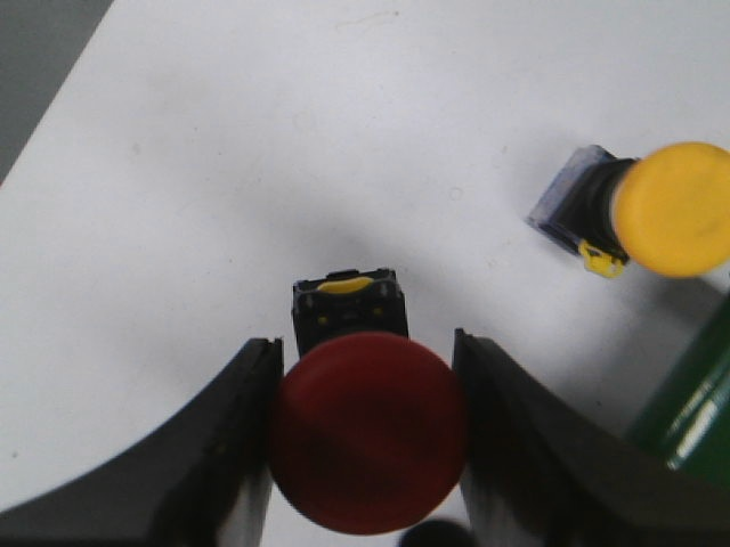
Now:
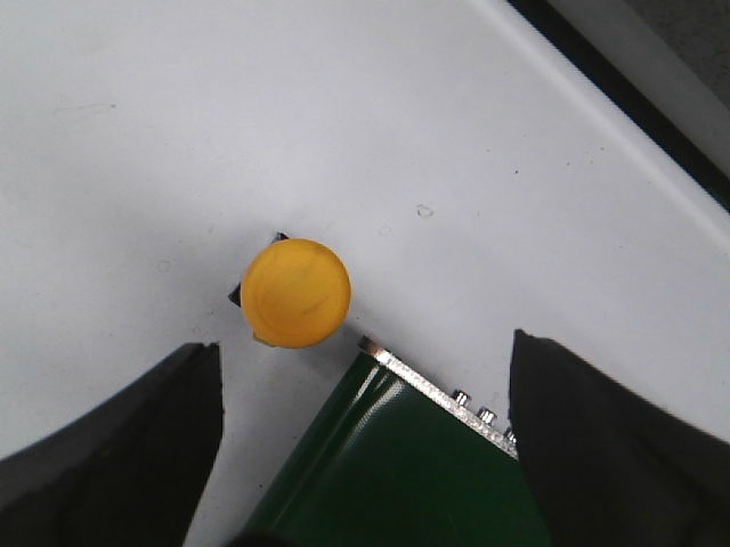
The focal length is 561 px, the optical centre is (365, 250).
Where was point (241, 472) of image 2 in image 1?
hidden
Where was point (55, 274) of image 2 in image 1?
[349, 207]
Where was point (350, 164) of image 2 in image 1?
[667, 55]
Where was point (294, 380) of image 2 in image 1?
[605, 318]
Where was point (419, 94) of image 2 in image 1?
out of view
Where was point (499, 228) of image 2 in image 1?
out of view
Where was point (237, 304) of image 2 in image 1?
[543, 232]
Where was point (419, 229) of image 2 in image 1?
out of view
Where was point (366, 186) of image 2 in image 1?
[687, 81]
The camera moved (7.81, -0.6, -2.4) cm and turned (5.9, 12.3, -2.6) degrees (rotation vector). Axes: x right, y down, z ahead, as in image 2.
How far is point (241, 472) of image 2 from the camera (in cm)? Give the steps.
Match in image 1: hidden, so can't triangulate
Depth ≈ 25.8 cm
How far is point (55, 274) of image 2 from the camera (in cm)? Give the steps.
Match in image 1: (349, 207)
Lens distortion: small
Without the rotation = (349, 207) rotated by (-5.9, -12.3, 2.6) degrees = (227, 261)
Parallax in x = 227 - 55 = 172 px
Pixels from centre = 227 - 365 = -138 px
Depth = (focal length · move right - pixels from centre · move ahead) / parallax = (561 · 7.81 - (-138) · (-2.4)) / 172 = (4381.41 - 331.2) / 172 = 4050.21 / 172 = 23.5 cm
